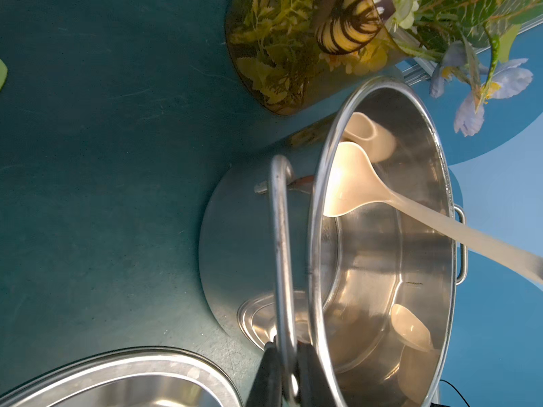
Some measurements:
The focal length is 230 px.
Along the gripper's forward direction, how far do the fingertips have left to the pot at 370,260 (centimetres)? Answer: 20.7 cm
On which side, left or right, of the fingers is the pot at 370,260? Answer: right
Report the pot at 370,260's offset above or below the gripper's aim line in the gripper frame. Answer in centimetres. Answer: down: 12.7 cm
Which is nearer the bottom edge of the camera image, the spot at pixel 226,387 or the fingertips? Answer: the spot at pixel 226,387
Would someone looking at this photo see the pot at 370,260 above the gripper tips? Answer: yes
